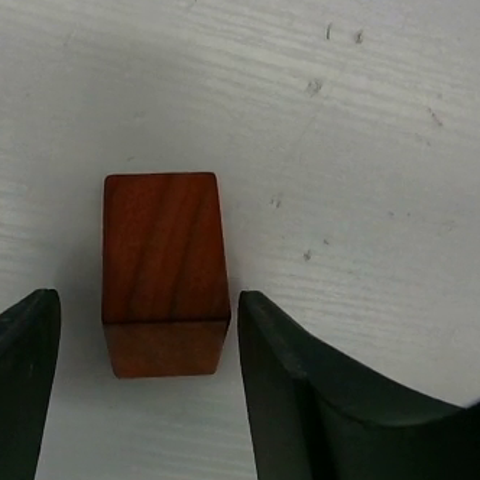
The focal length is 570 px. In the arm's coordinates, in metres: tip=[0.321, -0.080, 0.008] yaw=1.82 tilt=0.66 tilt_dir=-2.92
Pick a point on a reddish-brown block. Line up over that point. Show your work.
Reddish-brown block: at (166, 284)
Going straight down, the gripper lands at: (143, 330)
Offset right in the picture: about 0.005 m
Offset up in the picture: about 0.017 m
Picture right, in the arm's axes = (cos(yaw), sin(yaw)) = (cos(1.82), sin(1.82)) = (-0.247, 0.969)
Picture up, in the arm's axes = (-sin(yaw), cos(yaw)) = (-0.969, -0.247)
Move = offset right * picture right + offset up * picture up = 0.005 * (-0.247, 0.969) + 0.017 * (-0.969, -0.247) = (-0.018, 0.001) m
New position = tip + move = (0.321, -0.080) + (-0.018, 0.001) = (0.303, -0.079) m
Distance to move = sqrt((-0.018)^2 + 0.001^2) = 0.018 m
Lined up before moving (within 0.02 m)? 0.018 < 0.02, so yes
